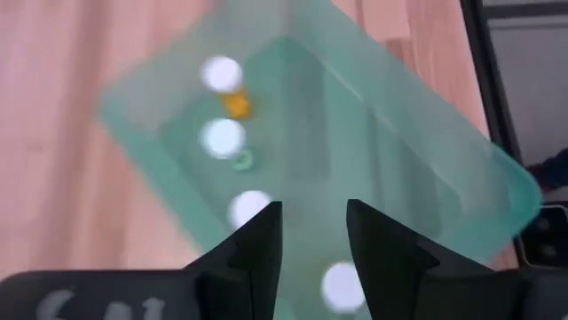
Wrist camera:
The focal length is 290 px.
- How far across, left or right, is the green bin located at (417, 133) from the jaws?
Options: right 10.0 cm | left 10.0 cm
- right 10.0 cm
